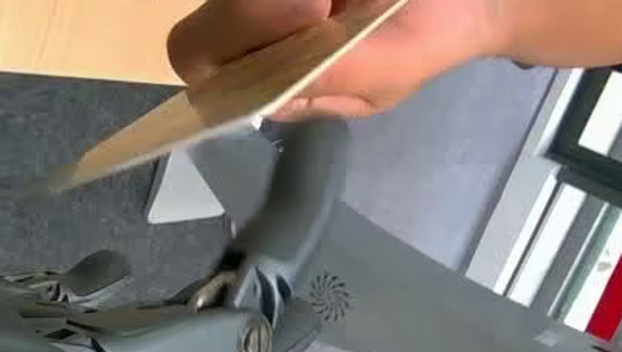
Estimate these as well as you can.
What distance separates pixel (82, 34) from the camera? Answer in metres.
Answer:
About 0.33 metres.
Next: pixel (225, 172) or pixel (168, 231), which is closer to the camera?
Answer:
Pixel (225, 172).
Which is the closer of the two, pixel (408, 205) or pixel (78, 126)?
Answer:
Pixel (78, 126).
